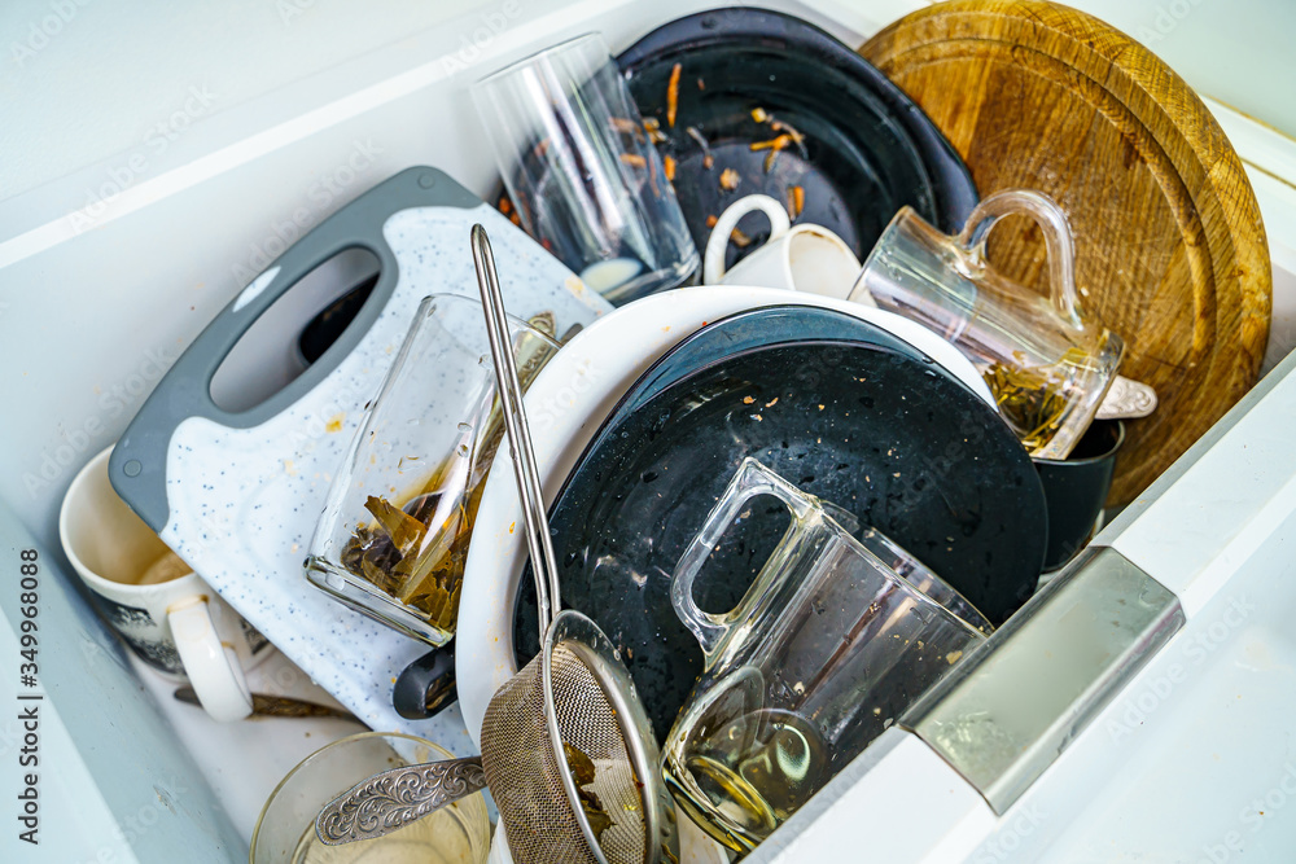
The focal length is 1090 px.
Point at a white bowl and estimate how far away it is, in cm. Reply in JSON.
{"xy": [572, 429], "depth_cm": 39.5}
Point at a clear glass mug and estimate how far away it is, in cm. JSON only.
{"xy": [800, 661], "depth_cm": 37.6}
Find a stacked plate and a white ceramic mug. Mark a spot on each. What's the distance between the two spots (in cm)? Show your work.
Stacked plate: pixel (690, 442), depth ≈ 38.9 cm
White ceramic mug: pixel (157, 597), depth ≈ 43.1 cm
Difference across the image ≈ 21.8 cm
Depth difference = 43.1 − 38.9 = 4.2 cm
Distance = √(difference across the image² + depth difference²) = √(21.8² + 4.2²) = 22.2 cm
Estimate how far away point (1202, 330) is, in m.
0.488
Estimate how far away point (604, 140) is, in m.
0.511
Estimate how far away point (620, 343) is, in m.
0.391
